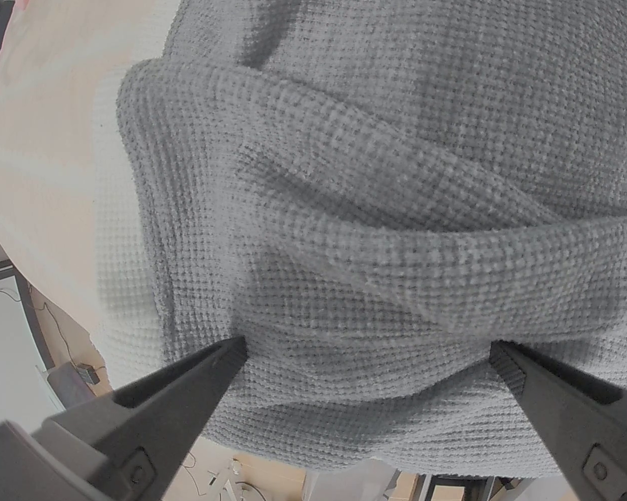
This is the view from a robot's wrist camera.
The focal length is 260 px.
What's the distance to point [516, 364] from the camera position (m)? Approximately 0.063 m.
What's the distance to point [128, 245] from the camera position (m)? Approximately 0.119 m.
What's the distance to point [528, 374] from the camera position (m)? Approximately 0.058 m.
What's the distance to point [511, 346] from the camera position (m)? Approximately 0.067 m.
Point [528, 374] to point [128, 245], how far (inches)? Approximately 6.7 in.
